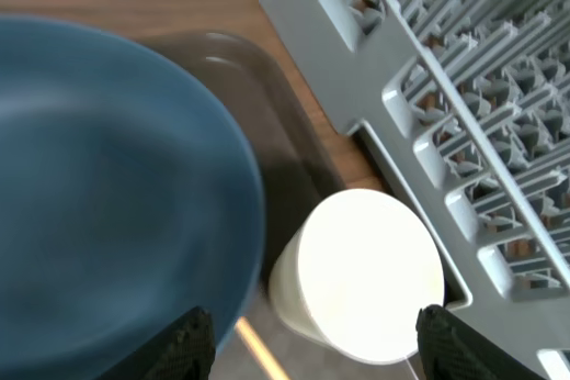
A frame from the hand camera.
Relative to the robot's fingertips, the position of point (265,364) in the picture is lower.
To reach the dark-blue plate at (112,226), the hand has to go left.
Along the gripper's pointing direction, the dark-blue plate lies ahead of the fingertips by 10 cm.
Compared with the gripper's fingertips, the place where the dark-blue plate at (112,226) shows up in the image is higher.
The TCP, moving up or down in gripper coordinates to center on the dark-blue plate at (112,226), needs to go 3 cm down.
